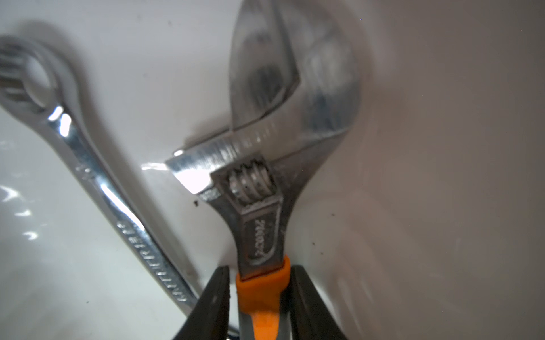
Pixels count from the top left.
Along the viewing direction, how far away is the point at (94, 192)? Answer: 7 centimeters.
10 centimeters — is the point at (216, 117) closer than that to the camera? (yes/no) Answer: Yes.
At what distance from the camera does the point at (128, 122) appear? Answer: 6 centimeters.
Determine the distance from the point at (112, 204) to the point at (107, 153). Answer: 2 centimeters.
